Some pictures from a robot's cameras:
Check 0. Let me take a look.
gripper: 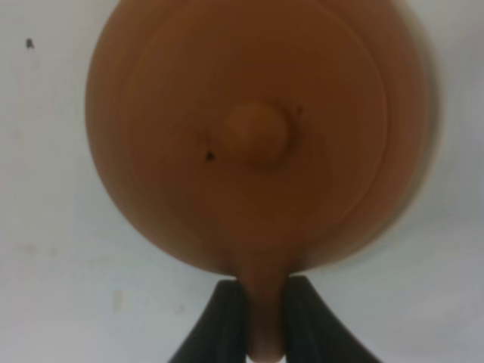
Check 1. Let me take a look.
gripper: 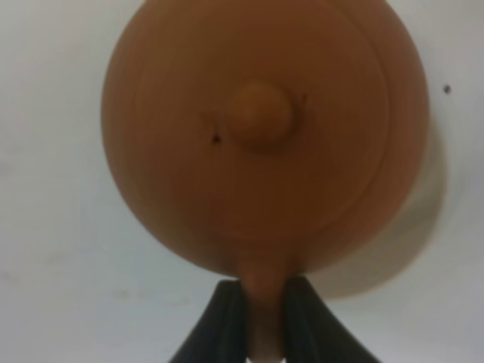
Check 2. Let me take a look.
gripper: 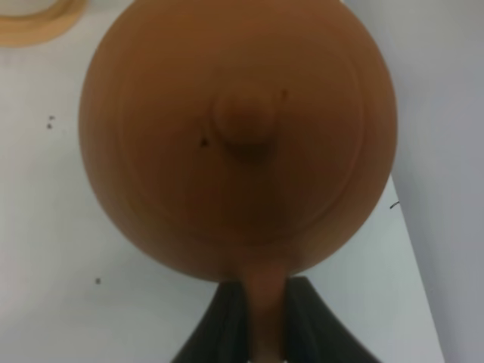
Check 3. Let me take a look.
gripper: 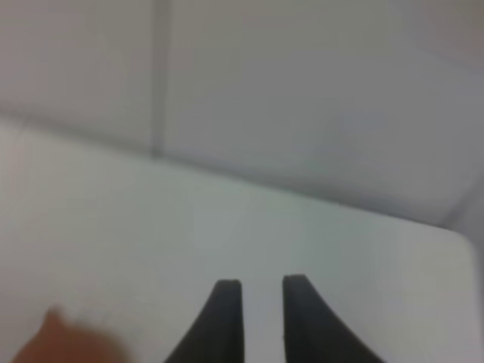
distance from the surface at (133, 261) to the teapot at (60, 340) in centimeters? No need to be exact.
10
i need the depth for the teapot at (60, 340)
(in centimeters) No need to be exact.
44
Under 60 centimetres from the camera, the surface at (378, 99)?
yes
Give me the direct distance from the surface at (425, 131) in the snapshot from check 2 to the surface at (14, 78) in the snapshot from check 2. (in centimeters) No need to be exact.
27
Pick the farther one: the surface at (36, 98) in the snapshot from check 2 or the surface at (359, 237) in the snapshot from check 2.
surface at (359, 237) in the snapshot from check 2
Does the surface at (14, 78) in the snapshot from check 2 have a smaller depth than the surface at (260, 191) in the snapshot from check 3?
yes
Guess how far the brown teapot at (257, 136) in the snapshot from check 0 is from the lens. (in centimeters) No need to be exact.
14
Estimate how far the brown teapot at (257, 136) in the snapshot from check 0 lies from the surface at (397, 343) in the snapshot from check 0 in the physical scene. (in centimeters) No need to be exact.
10
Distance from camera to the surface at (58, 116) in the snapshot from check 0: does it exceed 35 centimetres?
no
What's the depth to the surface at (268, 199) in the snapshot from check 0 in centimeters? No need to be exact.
15
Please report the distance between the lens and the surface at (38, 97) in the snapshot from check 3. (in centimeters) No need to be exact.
58
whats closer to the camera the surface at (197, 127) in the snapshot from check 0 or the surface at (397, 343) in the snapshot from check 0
surface at (197, 127) in the snapshot from check 0
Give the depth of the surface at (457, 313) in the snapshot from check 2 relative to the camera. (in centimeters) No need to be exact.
36
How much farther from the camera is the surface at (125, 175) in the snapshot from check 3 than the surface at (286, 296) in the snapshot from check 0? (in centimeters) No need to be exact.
46
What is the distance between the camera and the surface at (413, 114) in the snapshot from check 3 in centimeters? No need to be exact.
46
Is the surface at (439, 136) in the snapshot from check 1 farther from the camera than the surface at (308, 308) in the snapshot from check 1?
yes
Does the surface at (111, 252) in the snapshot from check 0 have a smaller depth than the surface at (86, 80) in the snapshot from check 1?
yes
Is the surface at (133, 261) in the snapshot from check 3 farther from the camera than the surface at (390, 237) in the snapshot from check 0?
yes
